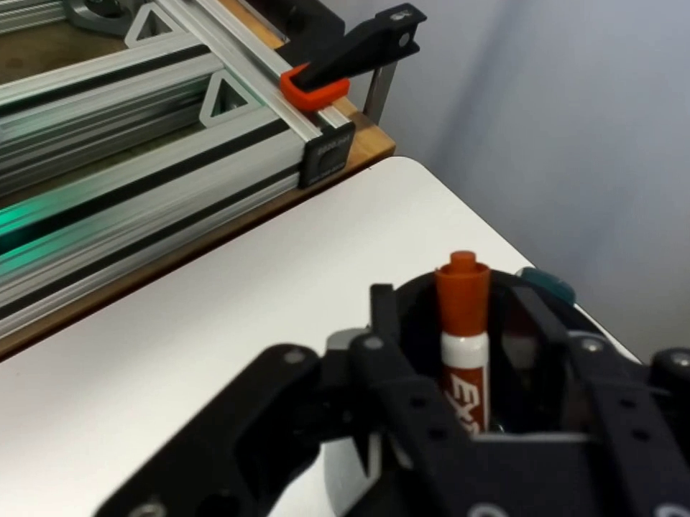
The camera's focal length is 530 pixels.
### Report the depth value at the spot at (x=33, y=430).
219mm

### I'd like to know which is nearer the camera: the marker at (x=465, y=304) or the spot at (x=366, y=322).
the marker at (x=465, y=304)

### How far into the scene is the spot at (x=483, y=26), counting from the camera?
931mm

